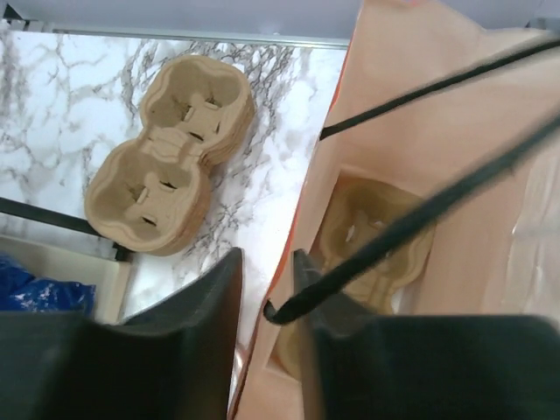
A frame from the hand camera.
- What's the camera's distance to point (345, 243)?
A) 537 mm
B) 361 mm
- B) 361 mm
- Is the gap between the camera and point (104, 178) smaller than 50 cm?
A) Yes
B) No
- A) Yes
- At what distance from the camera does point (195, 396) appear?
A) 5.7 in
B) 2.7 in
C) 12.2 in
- B) 2.7 in
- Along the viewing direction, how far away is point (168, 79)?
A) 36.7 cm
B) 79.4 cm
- A) 36.7 cm
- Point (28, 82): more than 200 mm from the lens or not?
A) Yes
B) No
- A) Yes
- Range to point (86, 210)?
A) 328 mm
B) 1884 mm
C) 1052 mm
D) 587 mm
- A) 328 mm
